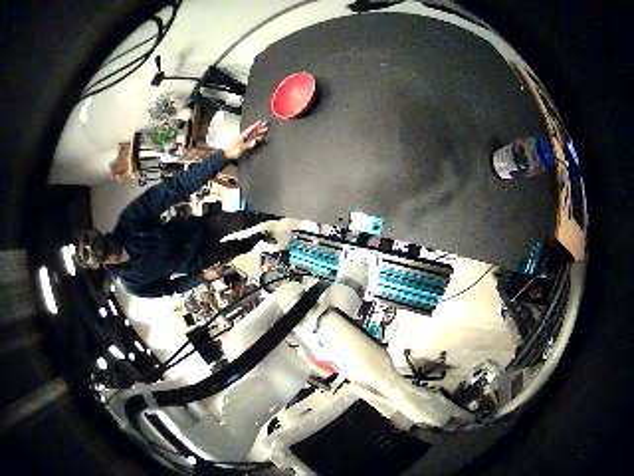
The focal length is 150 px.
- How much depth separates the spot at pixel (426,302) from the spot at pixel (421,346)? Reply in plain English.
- In this image, the spot at pixel (421,346) is behind the spot at pixel (426,302) by roughly 0.791 meters.
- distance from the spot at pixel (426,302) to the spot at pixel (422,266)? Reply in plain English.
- The 3D distance between the spot at pixel (426,302) and the spot at pixel (422,266) comes to 0.141 meters.
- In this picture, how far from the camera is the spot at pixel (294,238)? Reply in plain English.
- The depth of the spot at pixel (294,238) is 0.671 meters.
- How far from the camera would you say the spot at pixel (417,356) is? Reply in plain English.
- The depth of the spot at pixel (417,356) is 1.245 meters.
